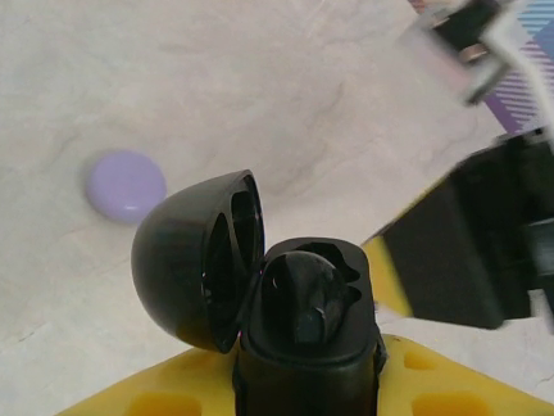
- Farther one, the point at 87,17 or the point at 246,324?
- the point at 87,17
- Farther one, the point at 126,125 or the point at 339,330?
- the point at 126,125
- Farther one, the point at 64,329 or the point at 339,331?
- the point at 64,329
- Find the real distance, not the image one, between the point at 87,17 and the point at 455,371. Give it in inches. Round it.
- ~16 inches
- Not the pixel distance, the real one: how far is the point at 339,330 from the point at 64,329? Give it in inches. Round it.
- ~10 inches
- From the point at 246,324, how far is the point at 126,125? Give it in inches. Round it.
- ~13 inches
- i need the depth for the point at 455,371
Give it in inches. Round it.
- ~3 inches
